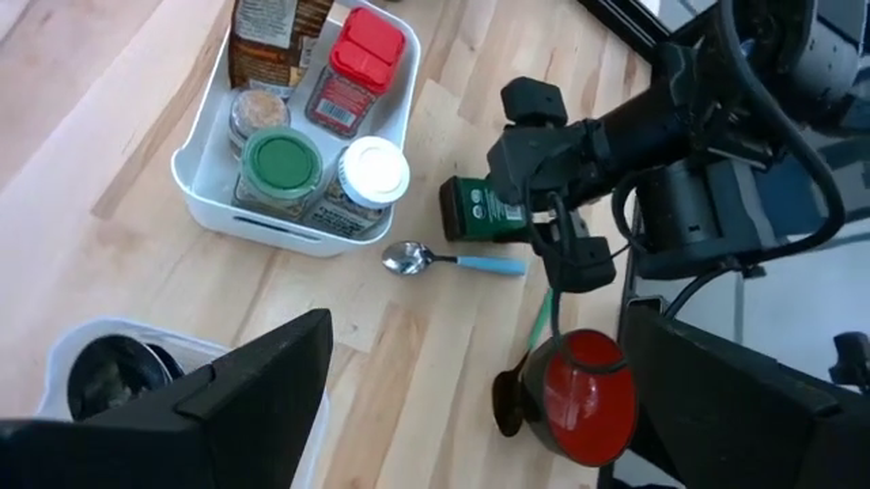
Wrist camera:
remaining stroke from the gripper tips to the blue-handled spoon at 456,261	290 mm
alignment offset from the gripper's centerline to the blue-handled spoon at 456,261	right by 5 mm, down by 97 mm
